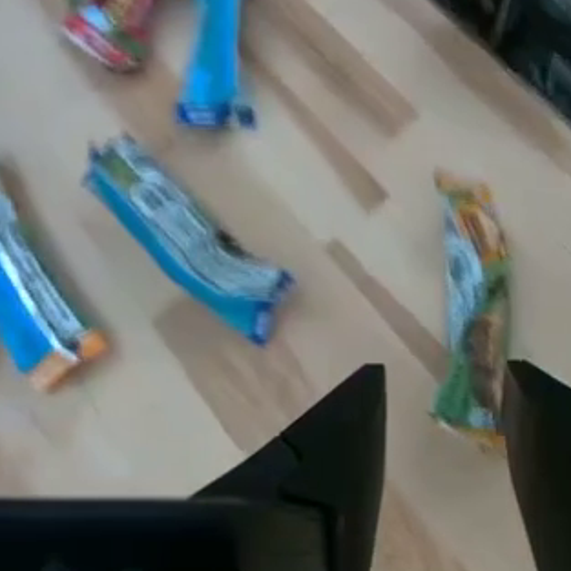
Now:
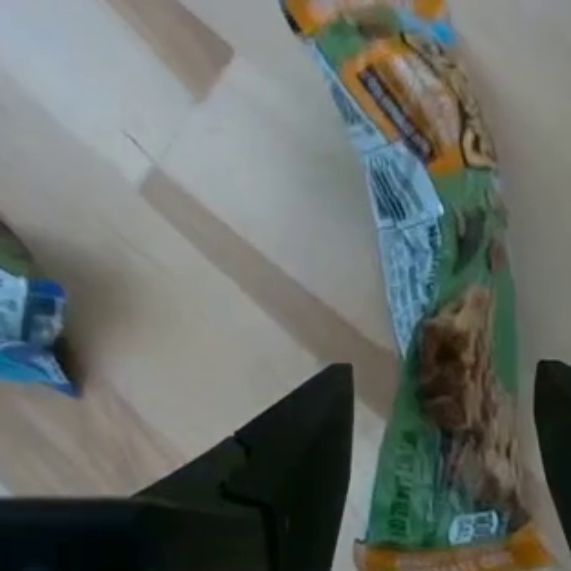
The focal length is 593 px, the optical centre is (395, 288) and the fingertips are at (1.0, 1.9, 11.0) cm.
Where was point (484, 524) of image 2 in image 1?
[486, 417]
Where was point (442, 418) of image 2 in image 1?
[475, 359]
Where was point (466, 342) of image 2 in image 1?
[492, 326]
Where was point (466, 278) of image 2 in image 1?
[493, 303]
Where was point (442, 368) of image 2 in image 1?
[478, 339]
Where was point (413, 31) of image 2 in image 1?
[481, 203]
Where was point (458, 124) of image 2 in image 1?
[498, 241]
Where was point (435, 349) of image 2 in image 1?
[477, 328]
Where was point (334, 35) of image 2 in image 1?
[451, 196]
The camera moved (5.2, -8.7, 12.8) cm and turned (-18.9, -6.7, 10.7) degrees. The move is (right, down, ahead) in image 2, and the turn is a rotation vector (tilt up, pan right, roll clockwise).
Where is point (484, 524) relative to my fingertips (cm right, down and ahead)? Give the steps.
In image 1: (486, 417)
Lens distortion: small
Without the rotation = (486, 417) rotated by (18.9, 6.7, -10.7) degrees = (562, 195)
Shift in y = 195 - 524 = -329 px
Pixels from centre = 195 - 288 = -93 px
Depth = (focal length * move down - pixels from centre * move ahead) / shift = (593 * (-8.7) - (-93) * 12.8) / (-329) = (-5159.1 - (-1190.4)) / (-329) = -3968.7 / (-329) = 12.1 cm
Right of the camera = (x - centre x) * depth / focal length = (484 - 395) * 12.1 / 593 = 1.8 cm
Down from the camera = (y - centre y) * depth / focal length = (524 - 288) * 12.1 / 593 = 4.8 cm
Offset = (right, down, depth) - fingertips = (1.8, 4.8, 12.1) - (1.0, 1.9, 11.0) = (0.8, 2.9, 1.1) cm
Between the fingers? no
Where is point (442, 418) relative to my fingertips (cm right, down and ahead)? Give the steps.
In image 1: (475, 359)
Lens distortion: small
Without the rotation = (475, 359) rotated by (18.9, 6.7, -10.7) degrees = (543, 138)
Shift in y = 138 - 418 = -280 px
Pixels from centre = 138 - 288 = -150 px
Depth = (focal length * move down - pixels from centre * move ahead) / shift = (593 * (-8.7) - (-150) * 12.8) / (-280) = (-5159.1 - (-1920)) / (-280) = -3239.1 / (-280) = 11.6 cm
Right of the camera = (x - centre x) * depth / focal length = (442 - 395) * 11.6 / 593 = 0.9 cm
Down from the camera = (y - centre y) * depth / focal length = (418 - 288) * 11.6 / 593 = 2.5 cm
Offset = (right, down, depth) - fingertips = (0.9, 2.5, 11.6) - (1.0, 1.9, 11.0) = (-0.1, 0.6, 0.6) cm
Between the fingers? yes
